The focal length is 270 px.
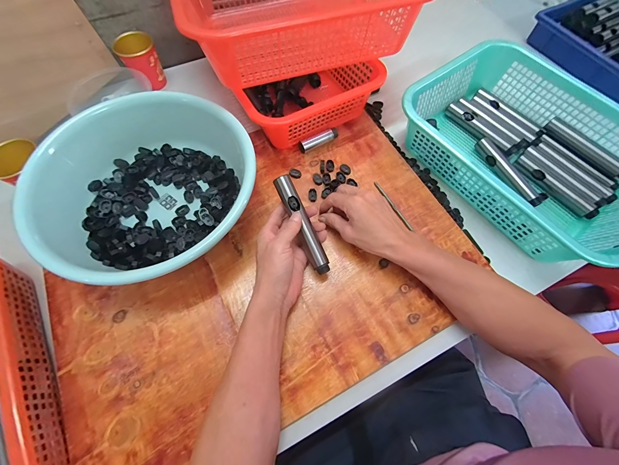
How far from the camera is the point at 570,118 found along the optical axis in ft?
1.64

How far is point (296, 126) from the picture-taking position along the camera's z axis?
45.8 cm

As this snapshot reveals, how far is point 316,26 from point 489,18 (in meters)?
0.66

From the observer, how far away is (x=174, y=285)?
0.40m

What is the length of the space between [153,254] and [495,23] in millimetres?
980

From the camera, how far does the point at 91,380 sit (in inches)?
13.80

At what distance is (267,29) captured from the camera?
1.190ft

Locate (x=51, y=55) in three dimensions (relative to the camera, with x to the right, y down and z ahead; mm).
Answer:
(-445, -305, 470)

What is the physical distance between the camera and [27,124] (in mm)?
482

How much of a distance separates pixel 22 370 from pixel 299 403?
0.32 m

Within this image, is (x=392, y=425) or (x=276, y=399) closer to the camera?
(x=276, y=399)

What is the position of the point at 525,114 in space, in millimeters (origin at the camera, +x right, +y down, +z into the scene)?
(429, -233, 541)

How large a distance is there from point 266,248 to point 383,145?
319mm

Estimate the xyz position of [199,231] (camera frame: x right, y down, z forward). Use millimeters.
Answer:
(-165, -2, 410)

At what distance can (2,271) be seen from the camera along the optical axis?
356 millimetres

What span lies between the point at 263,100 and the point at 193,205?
9.96 inches

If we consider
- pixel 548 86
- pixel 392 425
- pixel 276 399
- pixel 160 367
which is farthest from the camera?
pixel 548 86

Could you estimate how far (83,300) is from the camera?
1.281 ft

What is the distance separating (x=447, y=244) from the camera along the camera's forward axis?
1.451 feet

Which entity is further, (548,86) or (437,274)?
(548,86)

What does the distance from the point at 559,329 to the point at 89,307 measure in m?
0.61

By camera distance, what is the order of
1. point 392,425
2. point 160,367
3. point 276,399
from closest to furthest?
point 276,399 < point 160,367 < point 392,425
